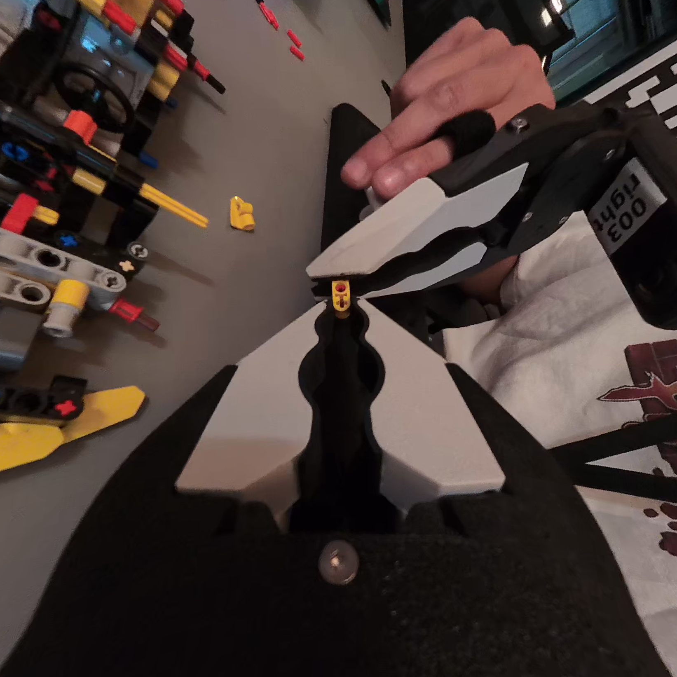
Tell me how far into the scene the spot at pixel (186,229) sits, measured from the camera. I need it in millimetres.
Approximately 165 mm.

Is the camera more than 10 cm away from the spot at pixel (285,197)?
Yes

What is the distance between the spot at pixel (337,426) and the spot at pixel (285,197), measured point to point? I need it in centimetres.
About 16.1 cm, straight-line.

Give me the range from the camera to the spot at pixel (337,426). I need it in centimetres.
It's 17.4 cm away.

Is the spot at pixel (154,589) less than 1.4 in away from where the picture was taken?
No

